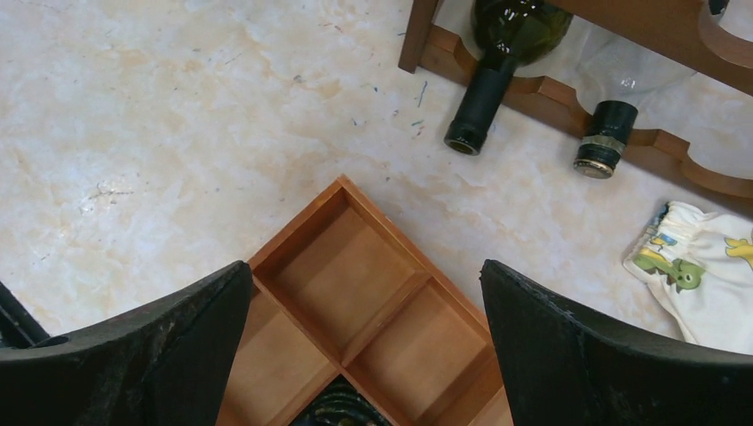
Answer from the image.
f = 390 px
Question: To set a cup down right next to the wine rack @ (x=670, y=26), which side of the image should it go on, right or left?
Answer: right

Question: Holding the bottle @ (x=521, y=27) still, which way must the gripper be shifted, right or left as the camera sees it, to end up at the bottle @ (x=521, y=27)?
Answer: right

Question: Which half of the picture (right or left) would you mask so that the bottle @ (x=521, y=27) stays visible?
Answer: left

